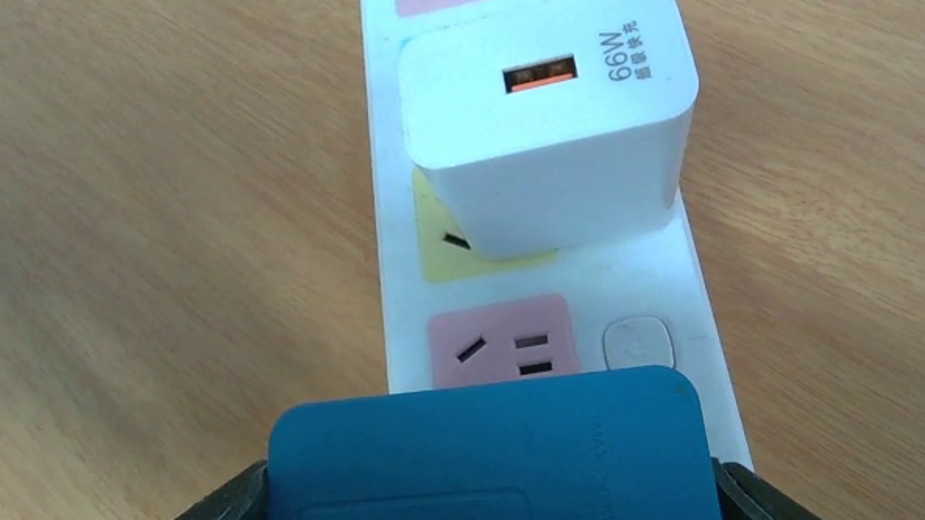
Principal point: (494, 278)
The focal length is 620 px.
(1) Tell me where the long white power strip is, measured from the fingertips: x, y, z in inches, camera axes x right, y down, z forward.
Solution: (1.2, -1.1, 1.7)
(2) Estimate the white USB adapter's position minus the fingertip point, component-wise along the camera axes x right, y down, z forward, in inches.
Solution: (0.3, -2.4, 0.2)
(3) How far and in which direction is the blue plastic plug from the gripper's fingertips? Give it as x, y, z in inches using camera axes x right, y down, z forward.
Solution: (0.1, -0.2, -0.8)
